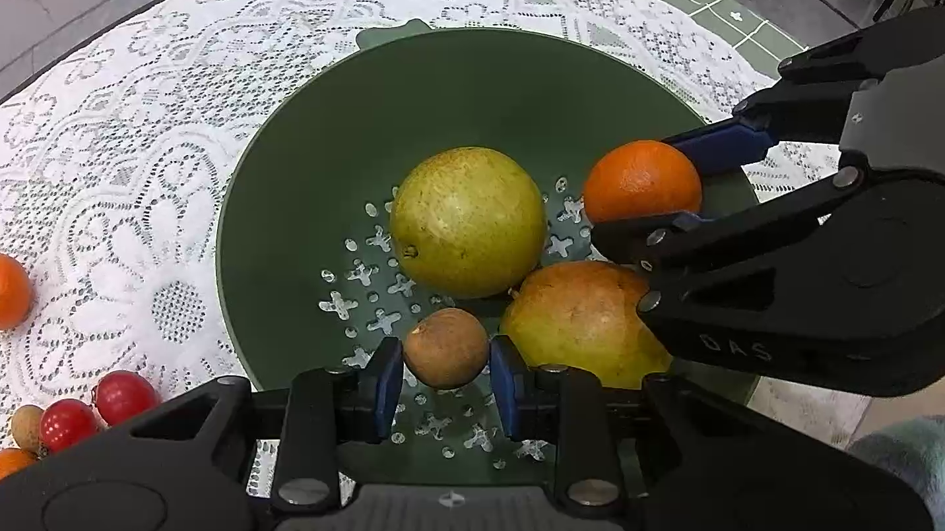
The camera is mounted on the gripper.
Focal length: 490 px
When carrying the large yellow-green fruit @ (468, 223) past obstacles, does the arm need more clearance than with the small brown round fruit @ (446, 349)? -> yes
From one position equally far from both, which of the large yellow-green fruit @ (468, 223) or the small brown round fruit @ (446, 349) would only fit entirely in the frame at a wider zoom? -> the large yellow-green fruit
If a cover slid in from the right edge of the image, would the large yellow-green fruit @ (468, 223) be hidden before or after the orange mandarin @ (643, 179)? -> after
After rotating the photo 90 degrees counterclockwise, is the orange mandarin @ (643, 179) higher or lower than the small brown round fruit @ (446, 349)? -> higher
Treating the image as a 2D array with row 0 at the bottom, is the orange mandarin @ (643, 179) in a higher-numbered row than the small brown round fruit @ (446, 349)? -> yes
